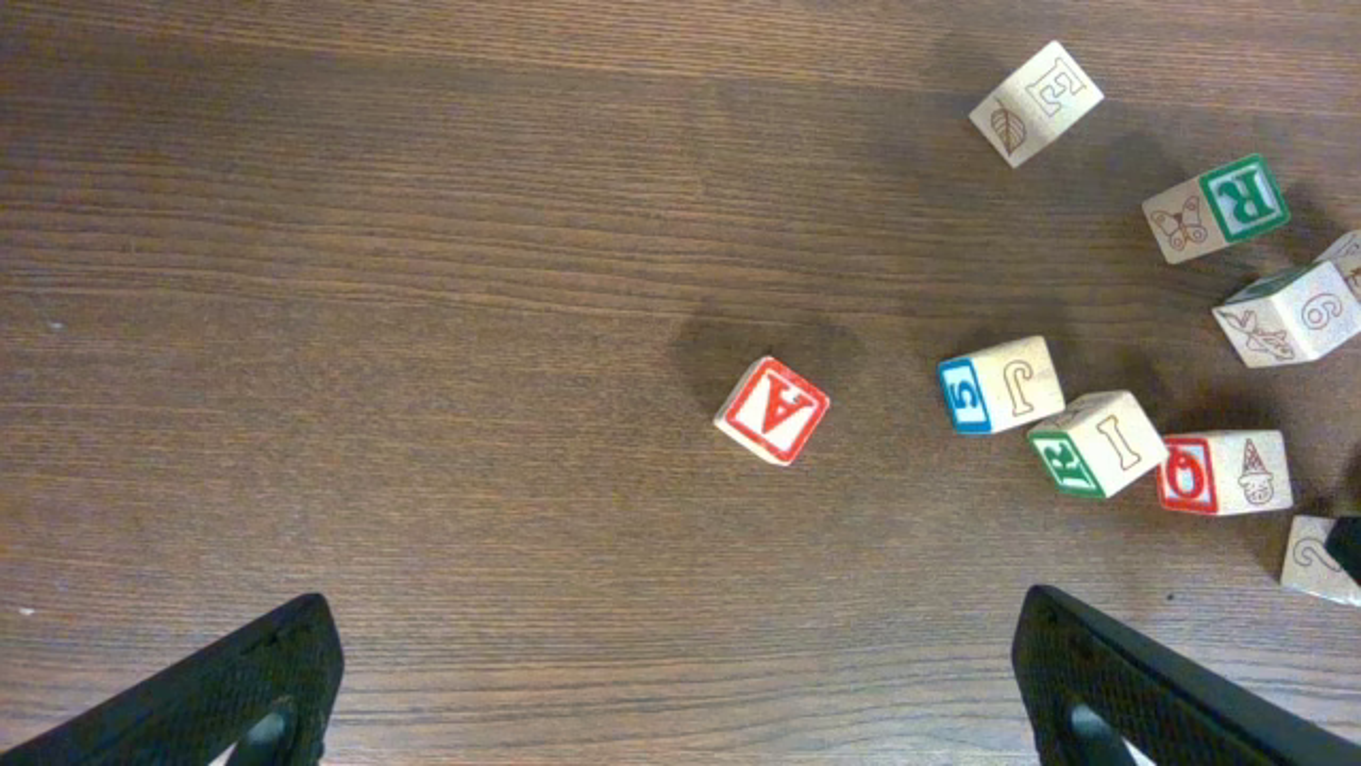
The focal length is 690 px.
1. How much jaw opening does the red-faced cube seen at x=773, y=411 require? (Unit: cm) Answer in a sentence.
A gripper closing on the red-faced cube seen at x=773, y=411 needs an opening of about 3.2 centimetres.
